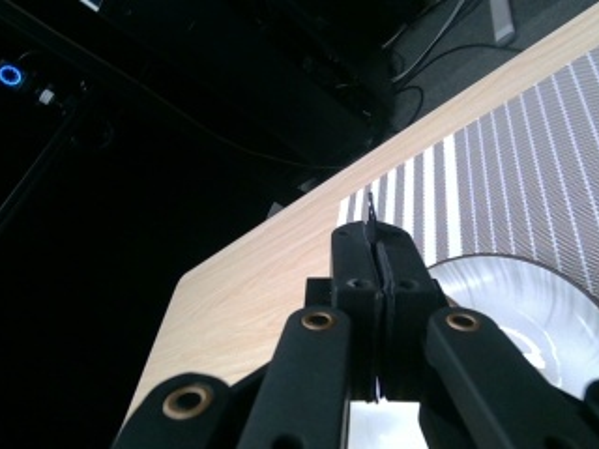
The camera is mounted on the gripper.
Prompt: please estimate depth for the point at (349, 98)
Answer in m. No need to be exact. Just the number.
Response: 1.7

Prompt: What is the depth value of the point at (311, 130)? Answer in m. No need to be exact. Just the number.
Response: 1.6

Prompt: Looking at this photo, is the point at (2, 197) or the point at (556, 70) farther from where the picture was taken?
Response: point at (2, 197)

